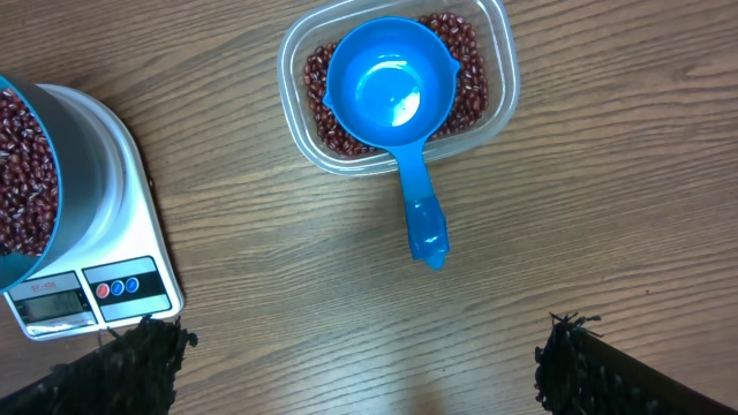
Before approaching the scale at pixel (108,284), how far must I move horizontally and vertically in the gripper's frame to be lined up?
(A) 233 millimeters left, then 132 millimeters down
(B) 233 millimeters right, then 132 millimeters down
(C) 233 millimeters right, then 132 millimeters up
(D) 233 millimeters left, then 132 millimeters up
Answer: (A)
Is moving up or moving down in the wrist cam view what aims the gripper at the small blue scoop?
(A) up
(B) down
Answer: (A)
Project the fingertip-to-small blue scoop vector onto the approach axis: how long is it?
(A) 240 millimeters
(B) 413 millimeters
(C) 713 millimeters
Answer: (A)
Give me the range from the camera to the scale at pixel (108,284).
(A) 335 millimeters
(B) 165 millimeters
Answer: (A)
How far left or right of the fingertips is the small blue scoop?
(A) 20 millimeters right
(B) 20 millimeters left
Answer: (A)
